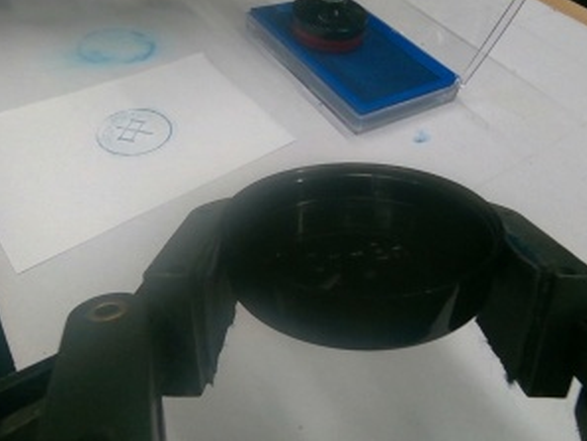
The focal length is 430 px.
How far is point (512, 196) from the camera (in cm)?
24.0
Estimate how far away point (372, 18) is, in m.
0.320
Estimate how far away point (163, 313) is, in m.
0.071
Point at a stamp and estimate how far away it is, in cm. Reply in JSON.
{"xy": [137, 129], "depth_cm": 23.7}
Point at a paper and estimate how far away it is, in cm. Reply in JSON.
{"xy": [83, 157], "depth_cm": 21.9}
